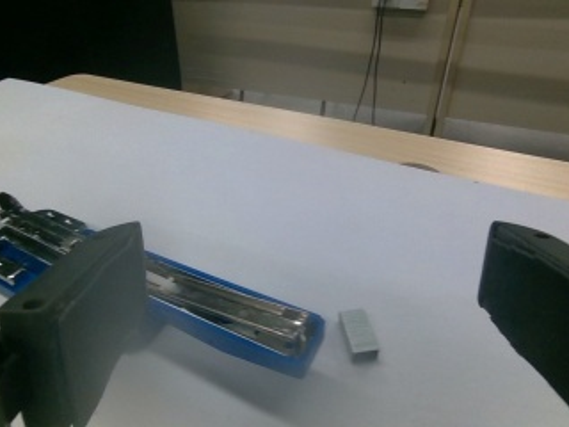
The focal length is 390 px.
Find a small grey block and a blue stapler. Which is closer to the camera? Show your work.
Small grey block: at (358, 333), depth: about 18.3 cm
Blue stapler: at (264, 331), depth: about 15.0 cm
Comparison: 15.0 < 18.3
Answer: blue stapler
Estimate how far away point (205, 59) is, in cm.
158.8
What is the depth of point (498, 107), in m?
1.27
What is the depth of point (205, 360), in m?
0.18
